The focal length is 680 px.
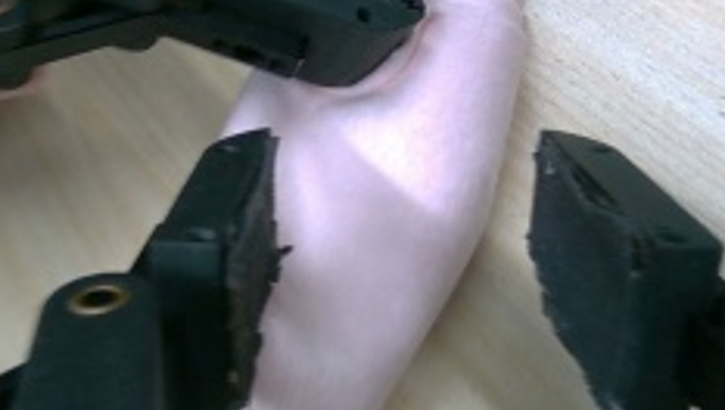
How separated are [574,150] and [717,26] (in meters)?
0.073

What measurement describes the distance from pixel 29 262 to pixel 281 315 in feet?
0.326

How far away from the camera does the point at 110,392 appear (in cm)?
5.8

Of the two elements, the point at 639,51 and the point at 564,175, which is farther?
the point at 639,51

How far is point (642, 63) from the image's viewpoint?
14.0 cm

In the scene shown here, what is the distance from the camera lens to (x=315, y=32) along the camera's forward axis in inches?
4.46

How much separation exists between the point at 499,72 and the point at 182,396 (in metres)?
0.083

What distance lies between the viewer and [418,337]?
111 mm

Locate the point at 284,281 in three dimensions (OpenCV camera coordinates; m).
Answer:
(-0.012, 0.012, 0.106)

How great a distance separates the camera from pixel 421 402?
0.444 ft

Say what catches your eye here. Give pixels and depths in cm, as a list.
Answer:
- pink cloth (390,191): 11.1 cm

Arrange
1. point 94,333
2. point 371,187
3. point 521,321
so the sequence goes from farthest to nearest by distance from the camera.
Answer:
point 521,321 > point 371,187 > point 94,333

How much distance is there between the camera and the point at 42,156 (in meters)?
0.182

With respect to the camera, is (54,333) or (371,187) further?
(371,187)

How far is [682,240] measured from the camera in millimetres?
68

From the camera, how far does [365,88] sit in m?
0.127

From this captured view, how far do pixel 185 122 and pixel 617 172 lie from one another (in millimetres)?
118

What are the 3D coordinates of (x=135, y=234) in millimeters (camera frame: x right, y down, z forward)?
(-56, 7, 166)
